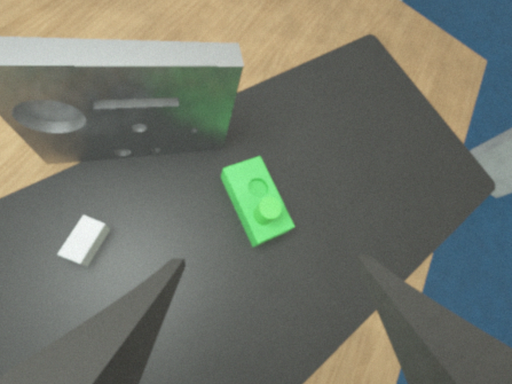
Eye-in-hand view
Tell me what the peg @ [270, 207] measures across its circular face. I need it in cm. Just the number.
2.4
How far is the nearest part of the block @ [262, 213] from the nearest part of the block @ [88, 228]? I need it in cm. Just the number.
13.3
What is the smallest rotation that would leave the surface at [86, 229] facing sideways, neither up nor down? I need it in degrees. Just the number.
90
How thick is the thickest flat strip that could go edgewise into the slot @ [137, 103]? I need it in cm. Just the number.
1.2
